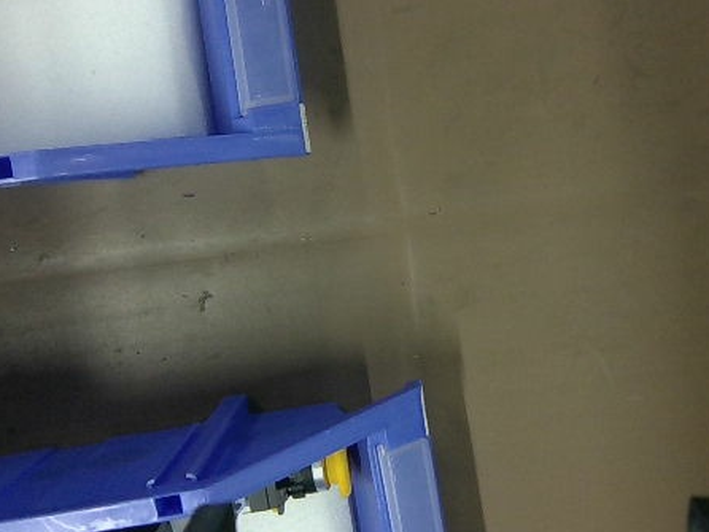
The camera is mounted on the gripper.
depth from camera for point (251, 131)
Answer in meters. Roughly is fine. Approximately 0.35 m.
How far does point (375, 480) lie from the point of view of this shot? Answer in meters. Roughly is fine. Roughly 0.38 m from the viewpoint.
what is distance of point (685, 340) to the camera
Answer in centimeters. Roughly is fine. It's roughly 43 cm from the lens.
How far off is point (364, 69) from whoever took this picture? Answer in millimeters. Looks like 417 mm.
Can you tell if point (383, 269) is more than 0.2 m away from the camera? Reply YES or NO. YES
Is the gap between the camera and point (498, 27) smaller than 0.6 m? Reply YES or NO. YES
